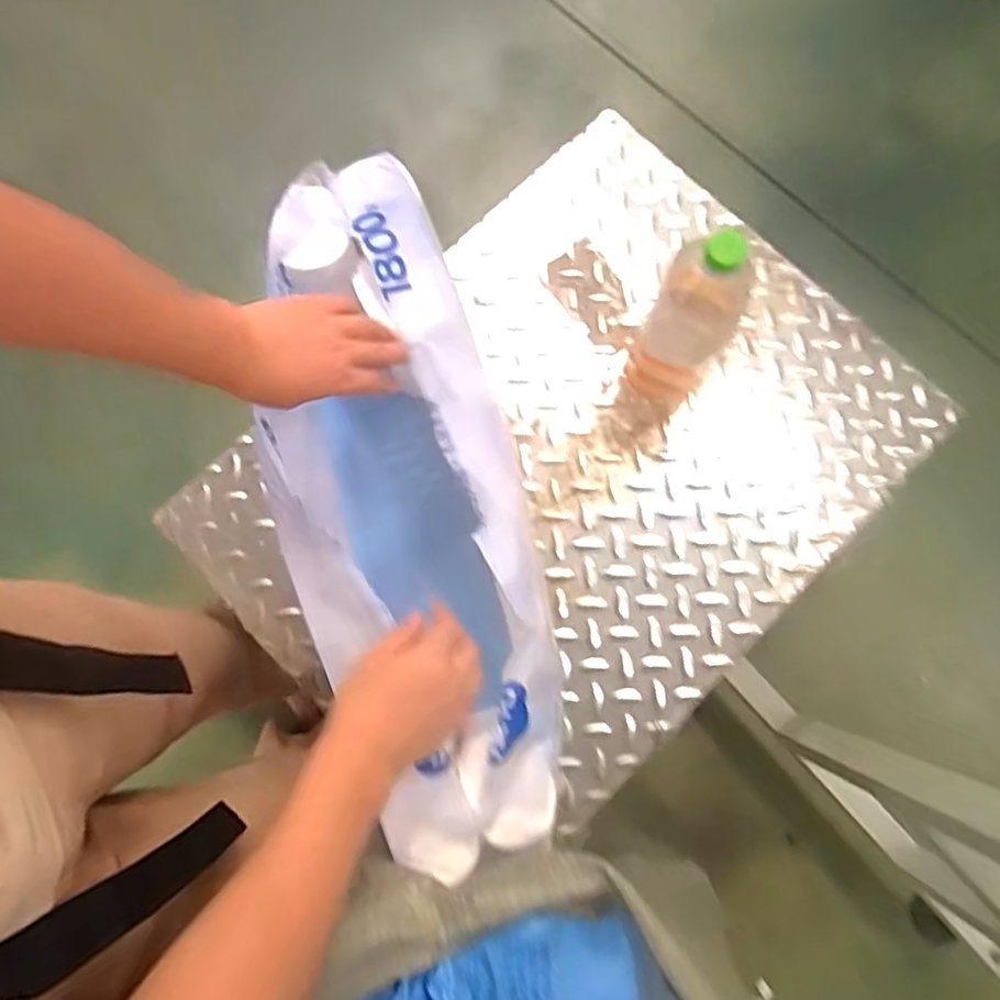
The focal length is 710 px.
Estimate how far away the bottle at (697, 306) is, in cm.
63.0
